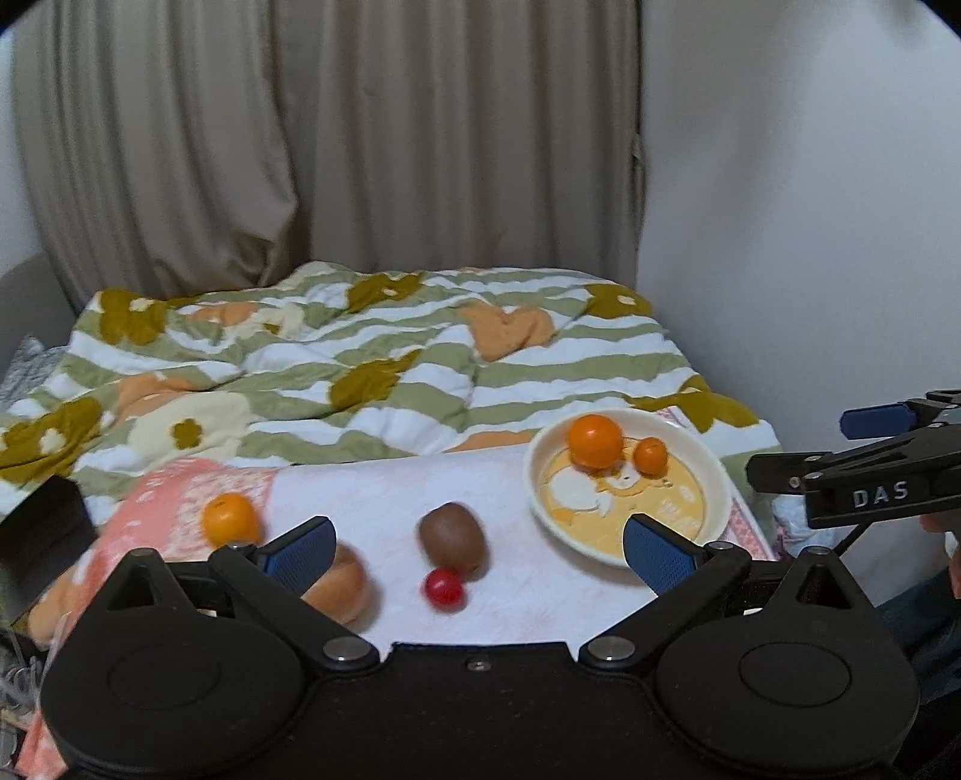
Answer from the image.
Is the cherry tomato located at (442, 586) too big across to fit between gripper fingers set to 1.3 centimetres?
Yes

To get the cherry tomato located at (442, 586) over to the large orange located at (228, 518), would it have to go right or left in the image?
left

